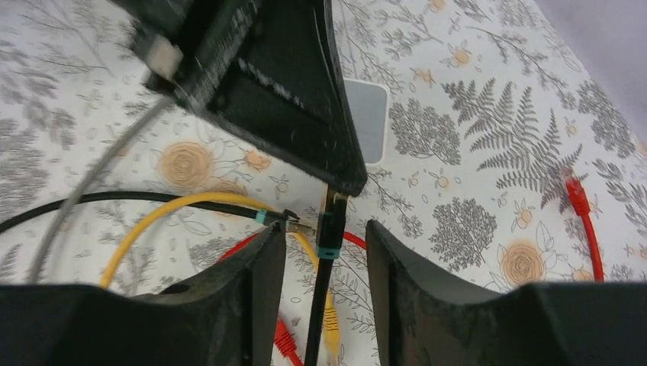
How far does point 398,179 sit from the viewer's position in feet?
0.908

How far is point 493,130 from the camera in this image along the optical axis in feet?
0.974

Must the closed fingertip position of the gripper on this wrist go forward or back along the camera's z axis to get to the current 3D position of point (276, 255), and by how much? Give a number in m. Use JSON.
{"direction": "back", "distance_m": 0.048}

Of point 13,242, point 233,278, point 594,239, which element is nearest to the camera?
point 233,278

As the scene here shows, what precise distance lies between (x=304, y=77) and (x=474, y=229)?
21.4 cm

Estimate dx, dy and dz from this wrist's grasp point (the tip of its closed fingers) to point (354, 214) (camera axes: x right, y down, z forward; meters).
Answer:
(0.023, 0.004, 0.117)

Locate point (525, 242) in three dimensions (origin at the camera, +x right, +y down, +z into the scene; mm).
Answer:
(171, 48, 283)

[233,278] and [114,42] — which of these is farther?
[114,42]

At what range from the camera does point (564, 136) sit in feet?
1.005

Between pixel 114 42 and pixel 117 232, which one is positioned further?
pixel 114 42

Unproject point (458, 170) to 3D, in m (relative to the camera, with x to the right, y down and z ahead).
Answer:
(0.114, -0.014, 0.285)

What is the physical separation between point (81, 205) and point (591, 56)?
47.3cm

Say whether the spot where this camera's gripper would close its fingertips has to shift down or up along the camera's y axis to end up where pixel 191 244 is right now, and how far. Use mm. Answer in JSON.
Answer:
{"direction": "down", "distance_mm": 25}

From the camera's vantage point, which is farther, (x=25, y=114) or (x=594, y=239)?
(x=594, y=239)

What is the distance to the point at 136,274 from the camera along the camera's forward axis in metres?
0.237

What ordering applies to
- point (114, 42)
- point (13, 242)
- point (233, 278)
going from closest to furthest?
1. point (233, 278)
2. point (13, 242)
3. point (114, 42)

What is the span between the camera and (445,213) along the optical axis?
0.277 m

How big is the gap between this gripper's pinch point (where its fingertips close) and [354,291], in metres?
0.126

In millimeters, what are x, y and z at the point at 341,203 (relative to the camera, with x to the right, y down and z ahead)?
(7, 8, 154)

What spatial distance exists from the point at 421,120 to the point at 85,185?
0.882ft

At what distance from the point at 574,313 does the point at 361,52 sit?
0.291 metres

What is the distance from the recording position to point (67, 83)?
253mm

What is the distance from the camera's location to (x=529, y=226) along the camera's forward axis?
0.938ft

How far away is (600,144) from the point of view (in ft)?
1.018

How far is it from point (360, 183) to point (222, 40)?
81mm

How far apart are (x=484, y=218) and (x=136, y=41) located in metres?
0.275

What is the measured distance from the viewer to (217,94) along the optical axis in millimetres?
116
